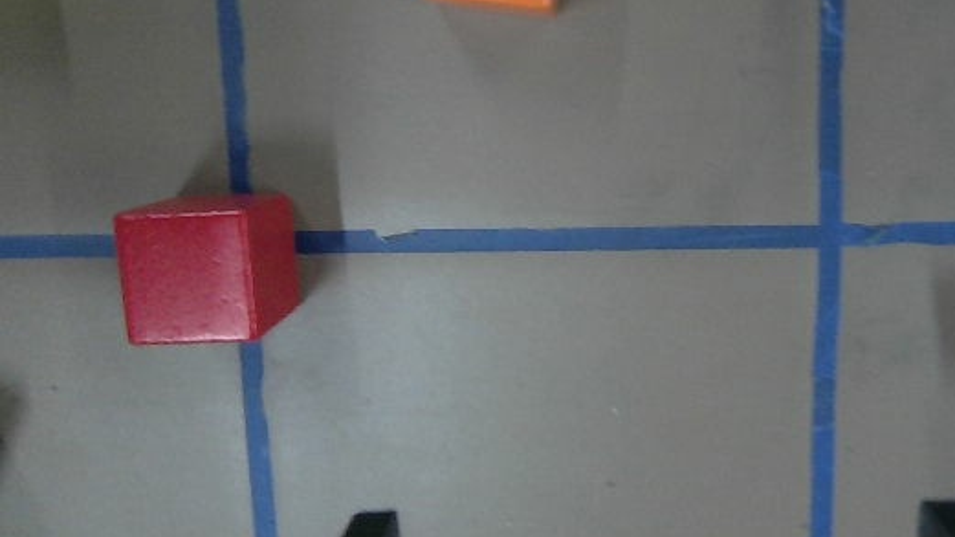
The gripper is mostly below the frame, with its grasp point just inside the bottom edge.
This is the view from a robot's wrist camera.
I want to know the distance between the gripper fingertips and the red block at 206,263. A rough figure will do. Roughly 9 in.
